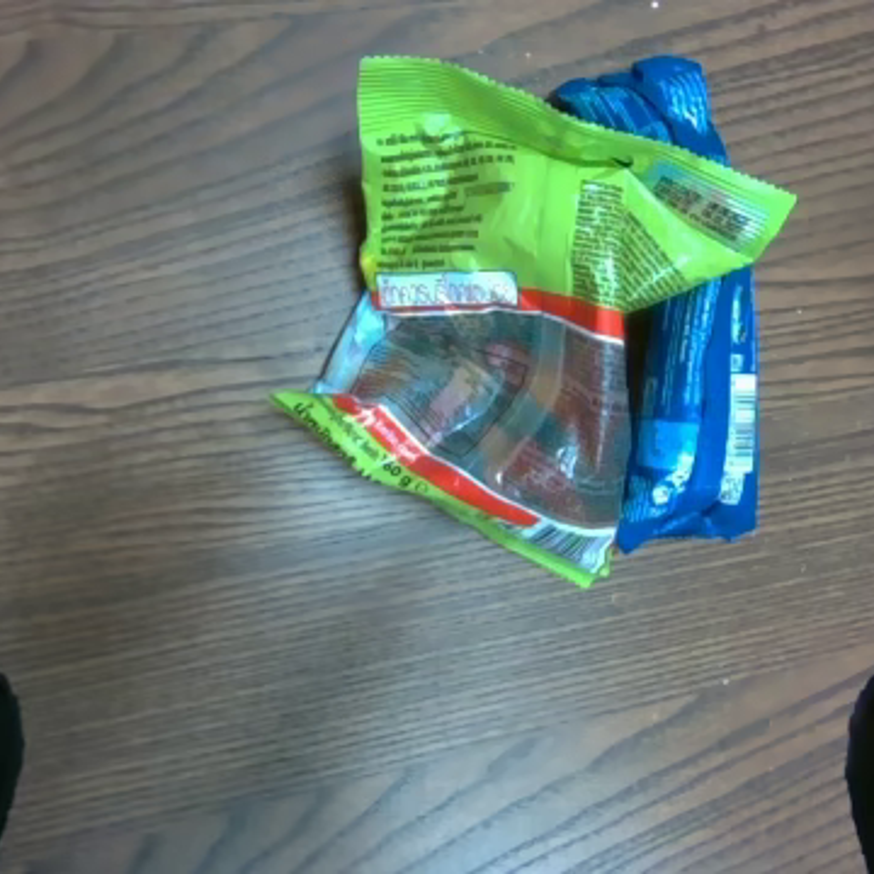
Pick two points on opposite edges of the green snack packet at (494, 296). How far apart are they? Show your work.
Actual size: about 12.8 cm
Endpoints: (398, 487), (583, 123)
Apparent size = sqrt((583 - 398)^2 + (487 - 123)^2) = 408 px
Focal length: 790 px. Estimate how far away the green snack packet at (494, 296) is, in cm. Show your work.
Distance = focal length * actual size / apparent size = 790 * 12.8 / 408 = 24.8 cm
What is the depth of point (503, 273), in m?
0.259
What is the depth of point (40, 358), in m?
0.274
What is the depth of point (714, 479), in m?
0.283
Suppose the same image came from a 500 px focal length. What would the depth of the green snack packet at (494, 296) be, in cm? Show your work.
Distance = focal length * actual size / apparent size = 500 * 12.8 / 408 = 15.7 cm
